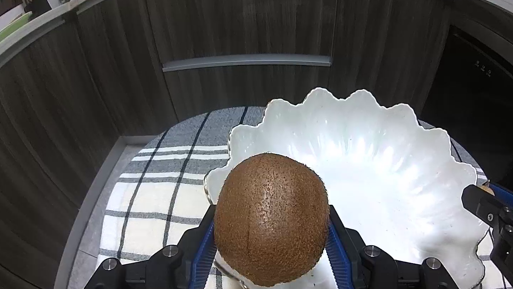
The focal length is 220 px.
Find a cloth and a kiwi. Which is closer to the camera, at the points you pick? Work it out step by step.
Cloth: at (158, 199), depth ≈ 24.0 cm
Kiwi: at (272, 206), depth ≈ 8.4 cm
Comparison: 8.4 < 24.0
Closer: kiwi
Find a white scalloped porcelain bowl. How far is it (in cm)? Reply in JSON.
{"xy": [392, 177], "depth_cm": 24.6}
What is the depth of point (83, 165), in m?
0.672
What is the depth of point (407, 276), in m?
0.059
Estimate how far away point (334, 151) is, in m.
0.271
